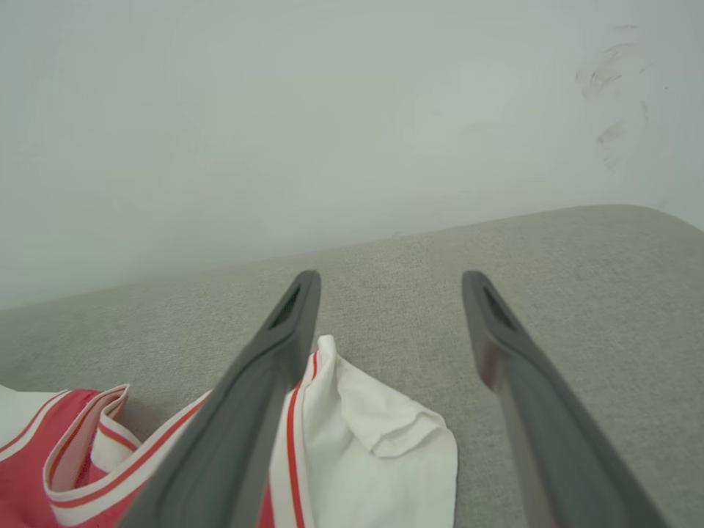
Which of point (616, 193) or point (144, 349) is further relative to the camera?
point (616, 193)

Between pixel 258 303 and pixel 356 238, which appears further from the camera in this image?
pixel 356 238

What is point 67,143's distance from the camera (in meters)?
0.542

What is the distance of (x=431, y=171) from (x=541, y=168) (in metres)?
0.176

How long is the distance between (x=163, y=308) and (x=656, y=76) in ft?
2.341

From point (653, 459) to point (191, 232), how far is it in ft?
2.062

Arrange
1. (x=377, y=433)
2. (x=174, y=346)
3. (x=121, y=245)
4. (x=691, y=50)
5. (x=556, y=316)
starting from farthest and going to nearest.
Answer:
(x=121, y=245)
(x=691, y=50)
(x=174, y=346)
(x=556, y=316)
(x=377, y=433)

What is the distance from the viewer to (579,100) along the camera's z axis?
48.4 centimetres

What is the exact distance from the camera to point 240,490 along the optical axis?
0.195 feet

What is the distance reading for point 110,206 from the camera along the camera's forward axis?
1.936ft

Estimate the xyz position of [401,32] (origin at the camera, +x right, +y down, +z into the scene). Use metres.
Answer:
(0.064, -0.301, 0.453)

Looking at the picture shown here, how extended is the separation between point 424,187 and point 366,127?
0.128 meters

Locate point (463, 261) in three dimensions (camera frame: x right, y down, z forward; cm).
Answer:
(11.0, -0.3, 34.2)

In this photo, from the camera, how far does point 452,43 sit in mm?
457

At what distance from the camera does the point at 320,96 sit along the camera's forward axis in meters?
0.496

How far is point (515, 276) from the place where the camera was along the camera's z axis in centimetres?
30.4

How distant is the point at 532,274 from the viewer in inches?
11.92
